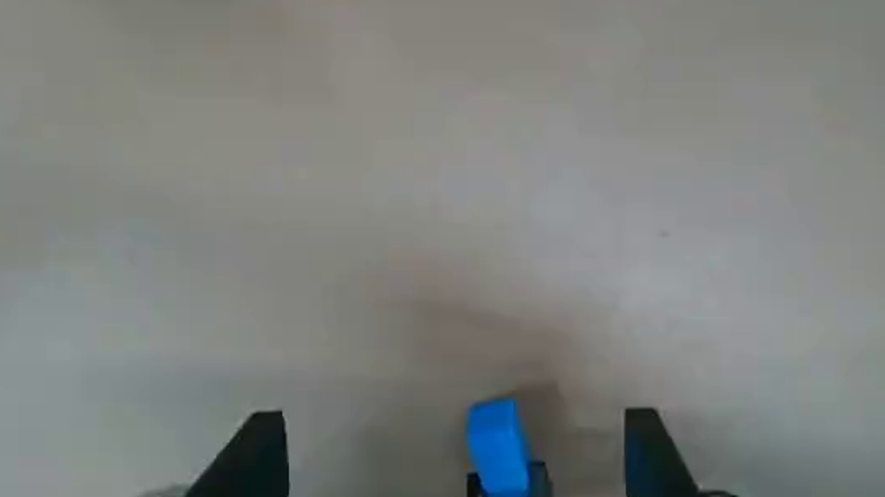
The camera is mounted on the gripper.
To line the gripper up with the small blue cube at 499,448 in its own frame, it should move 0.4 in right and 2.1 in down.
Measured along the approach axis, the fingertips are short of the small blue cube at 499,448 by 3.4 in.
